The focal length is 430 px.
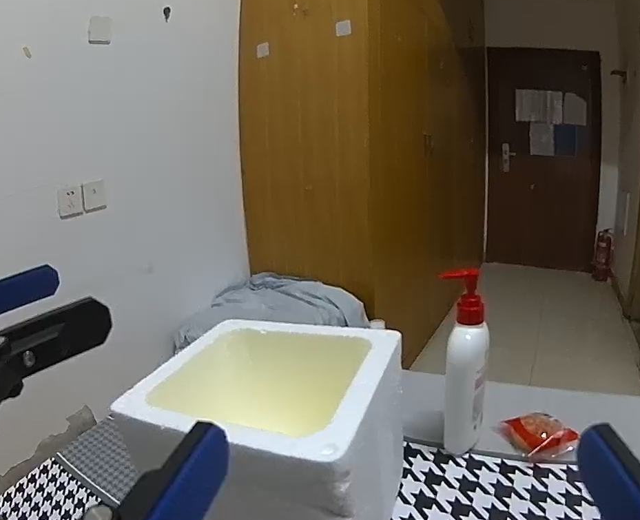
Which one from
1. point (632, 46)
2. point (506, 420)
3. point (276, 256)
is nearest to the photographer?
point (506, 420)

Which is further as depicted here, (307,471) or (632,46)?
(632,46)

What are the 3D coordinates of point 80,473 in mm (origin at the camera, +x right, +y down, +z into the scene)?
(-309, 244, 411)

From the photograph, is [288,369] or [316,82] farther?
[316,82]

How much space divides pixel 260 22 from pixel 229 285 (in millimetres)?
1104

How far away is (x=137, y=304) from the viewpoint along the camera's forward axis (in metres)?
1.341

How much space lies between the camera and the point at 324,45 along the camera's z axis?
143.3 cm

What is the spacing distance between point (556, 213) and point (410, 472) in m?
3.624

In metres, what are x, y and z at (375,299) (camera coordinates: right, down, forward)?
(0.211, 0.153, 1.609)

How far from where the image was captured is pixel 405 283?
6.258 feet

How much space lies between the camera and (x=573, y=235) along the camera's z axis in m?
3.295

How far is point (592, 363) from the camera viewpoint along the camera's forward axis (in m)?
1.834

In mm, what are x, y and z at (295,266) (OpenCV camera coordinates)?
(-99, 25, 1739)

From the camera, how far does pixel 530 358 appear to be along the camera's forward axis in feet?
6.510

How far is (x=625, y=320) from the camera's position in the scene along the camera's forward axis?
7.441 feet

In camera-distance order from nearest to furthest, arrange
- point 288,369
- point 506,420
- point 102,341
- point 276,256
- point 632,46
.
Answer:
point 102,341, point 288,369, point 506,420, point 276,256, point 632,46

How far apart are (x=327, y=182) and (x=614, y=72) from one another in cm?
274.8

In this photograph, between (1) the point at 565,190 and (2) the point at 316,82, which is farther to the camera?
(1) the point at 565,190

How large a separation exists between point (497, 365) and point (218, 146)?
1.683 m

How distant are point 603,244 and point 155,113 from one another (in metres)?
3.433

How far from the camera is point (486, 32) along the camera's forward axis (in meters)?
3.270

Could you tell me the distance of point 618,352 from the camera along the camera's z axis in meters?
1.888

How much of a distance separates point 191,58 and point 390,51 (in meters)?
0.765
